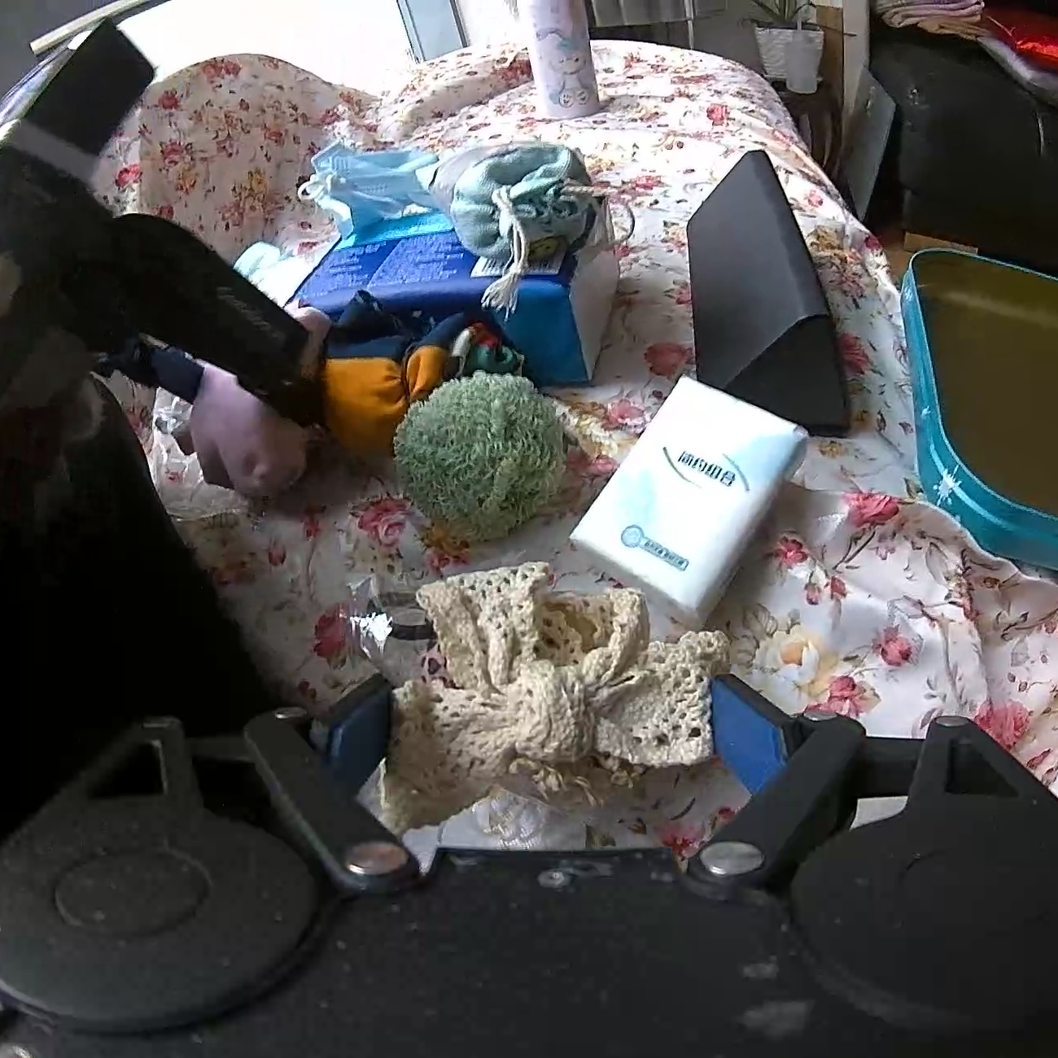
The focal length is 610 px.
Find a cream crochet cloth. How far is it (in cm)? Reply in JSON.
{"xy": [566, 692], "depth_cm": 11.8}
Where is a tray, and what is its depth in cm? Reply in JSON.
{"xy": [1051, 395], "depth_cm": 23.5}
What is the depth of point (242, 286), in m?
0.146
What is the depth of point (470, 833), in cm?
17.0
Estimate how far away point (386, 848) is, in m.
0.056
